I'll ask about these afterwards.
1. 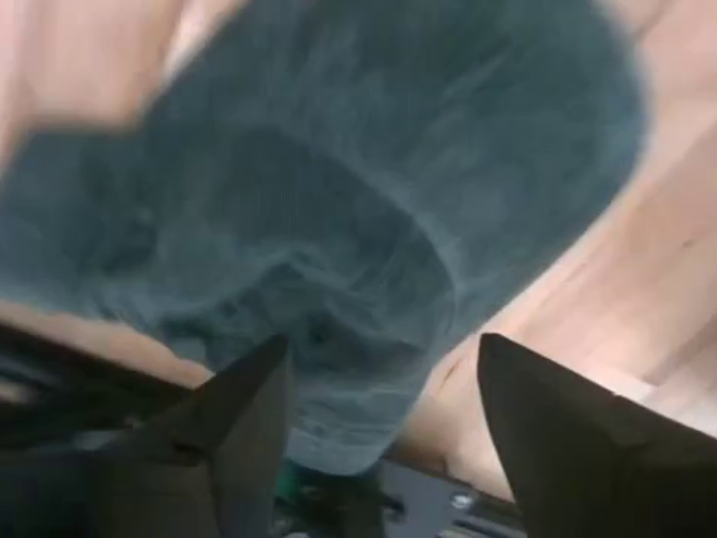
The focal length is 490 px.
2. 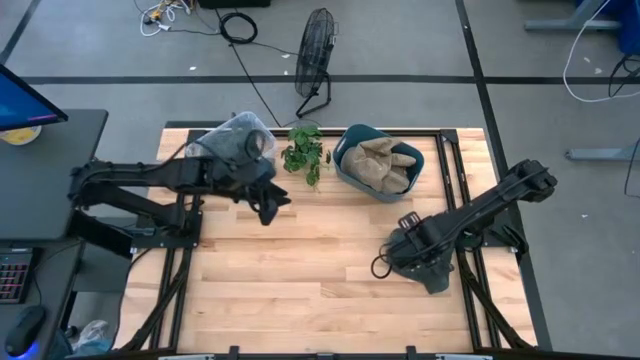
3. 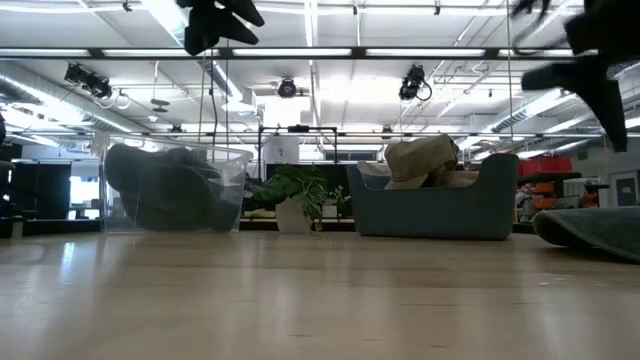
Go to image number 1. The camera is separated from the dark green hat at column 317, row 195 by 14.8 cm.
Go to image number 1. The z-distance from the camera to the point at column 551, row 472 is 7.7 cm.
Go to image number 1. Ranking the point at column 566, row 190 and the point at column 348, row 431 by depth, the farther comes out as the point at column 348, row 431.
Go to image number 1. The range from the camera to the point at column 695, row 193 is 20.2 cm.
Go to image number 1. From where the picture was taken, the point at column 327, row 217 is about 14.8 cm away.
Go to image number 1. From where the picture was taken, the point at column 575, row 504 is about 7.1 cm away.
